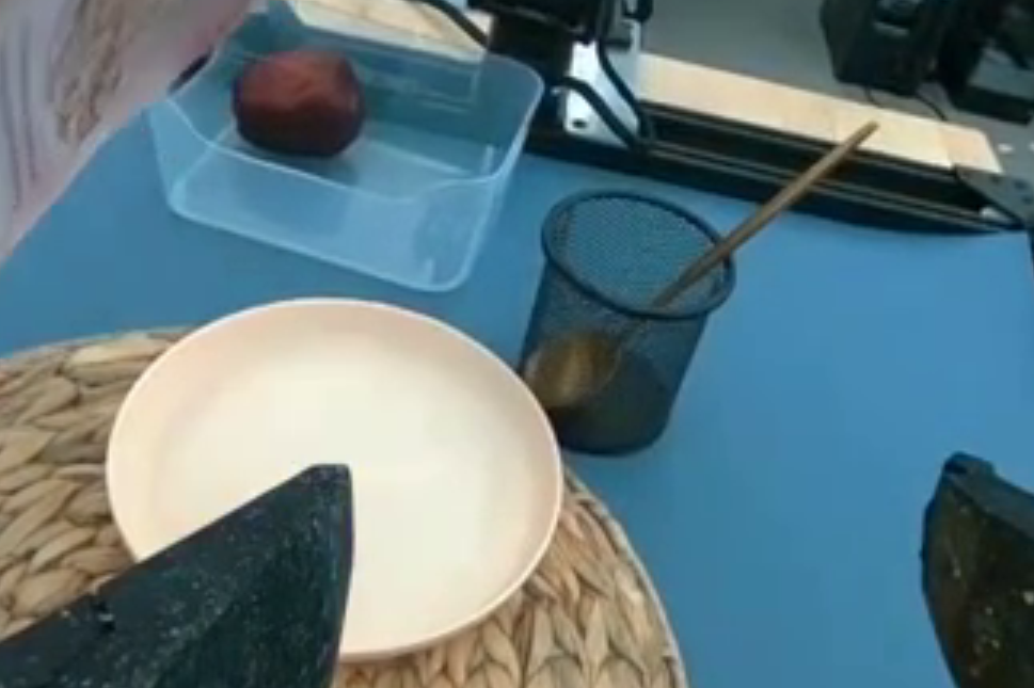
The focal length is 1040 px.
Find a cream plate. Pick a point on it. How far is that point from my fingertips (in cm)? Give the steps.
Where the fingertips would meet: pixel (629, 504), depth ≈ 10.9 cm
Cream plate: pixel (315, 382), depth ≈ 47.4 cm
Forward = object depth - fingertip depth = 47.4 - 10.9 = 36.5 cm
Right of the fingertips ≈ -10.9 cm
Down from the fingertips ≈ 0.6 cm
Total distance = sqrt(forward^2 + right^2 + down^2) = sqrt(36.5^2 + (-10.9)^2 + 0.6^2) = 38.1 cm
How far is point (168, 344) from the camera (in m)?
0.481
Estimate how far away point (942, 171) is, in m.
0.734
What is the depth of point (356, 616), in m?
0.390
